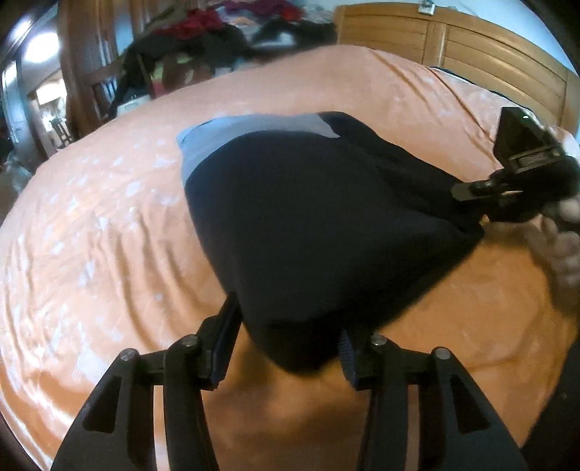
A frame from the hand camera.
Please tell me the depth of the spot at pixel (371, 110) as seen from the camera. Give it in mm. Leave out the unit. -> 412
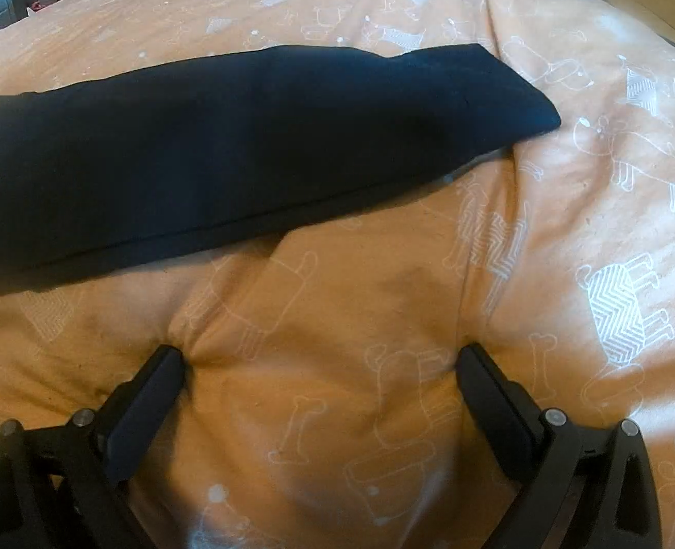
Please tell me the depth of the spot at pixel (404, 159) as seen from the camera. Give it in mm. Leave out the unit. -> 123
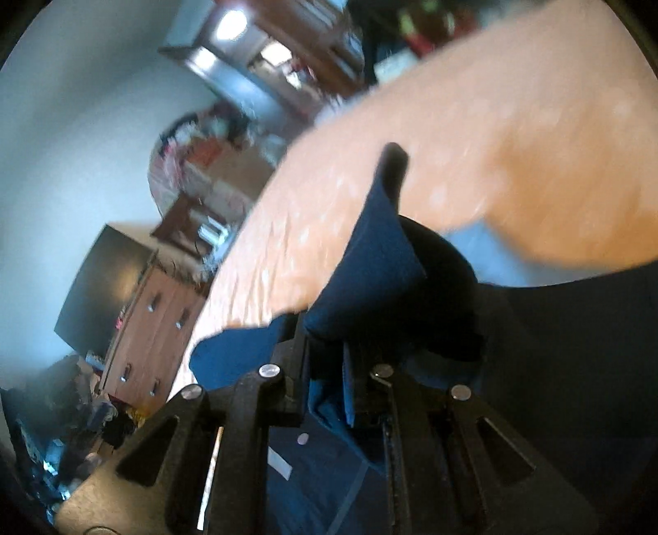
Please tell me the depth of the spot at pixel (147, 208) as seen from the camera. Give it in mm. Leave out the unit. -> 1466
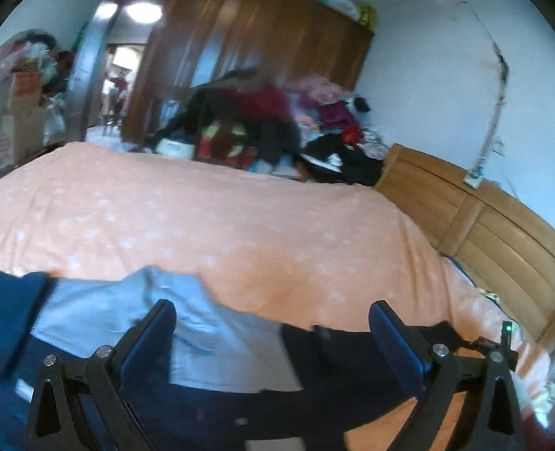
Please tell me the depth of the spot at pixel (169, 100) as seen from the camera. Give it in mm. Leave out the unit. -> 1770
